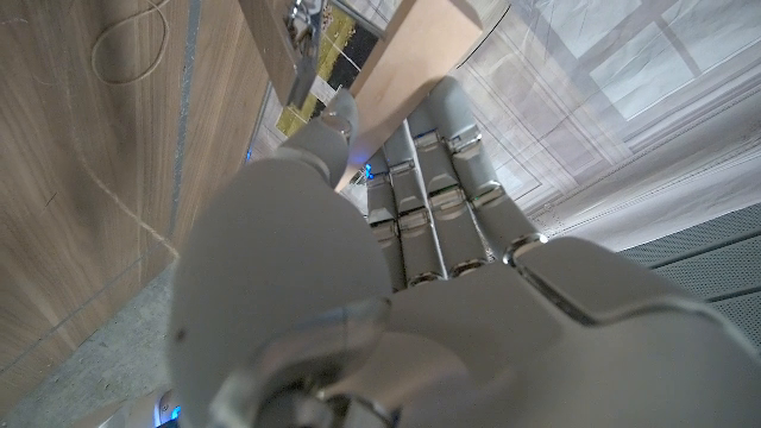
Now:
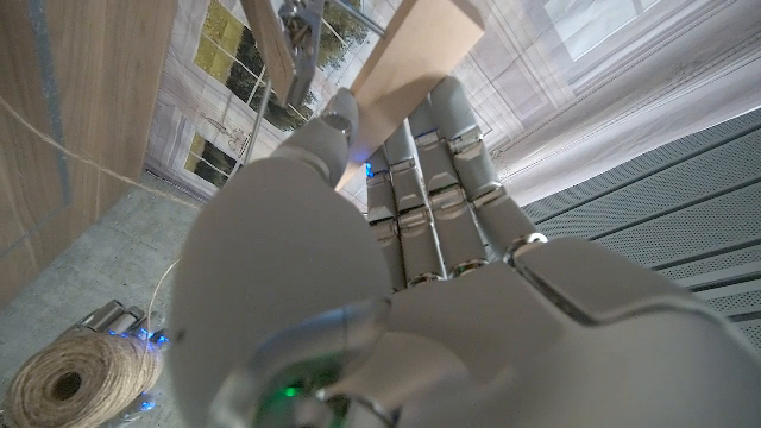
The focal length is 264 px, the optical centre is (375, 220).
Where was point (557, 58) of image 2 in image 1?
[608, 119]
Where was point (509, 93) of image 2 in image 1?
[558, 150]
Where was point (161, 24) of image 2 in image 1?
[257, 100]
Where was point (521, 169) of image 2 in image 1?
[577, 224]
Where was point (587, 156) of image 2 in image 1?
[655, 213]
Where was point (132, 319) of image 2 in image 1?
hidden
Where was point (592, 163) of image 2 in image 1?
[662, 221]
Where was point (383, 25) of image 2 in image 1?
hidden
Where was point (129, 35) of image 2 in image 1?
[235, 110]
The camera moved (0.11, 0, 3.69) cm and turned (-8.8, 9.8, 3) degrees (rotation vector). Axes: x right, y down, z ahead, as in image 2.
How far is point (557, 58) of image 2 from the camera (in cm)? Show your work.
Same point in image 1: (608, 119)
Lens distortion: small, but non-square pixels can throw off triangulation
Estimated depth ≈ 46.0 cm
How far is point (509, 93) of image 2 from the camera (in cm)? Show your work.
Same point in image 1: (558, 150)
Lens distortion: small, but non-square pixels can throw off triangulation
Estimated depth ≈ 51.5 cm
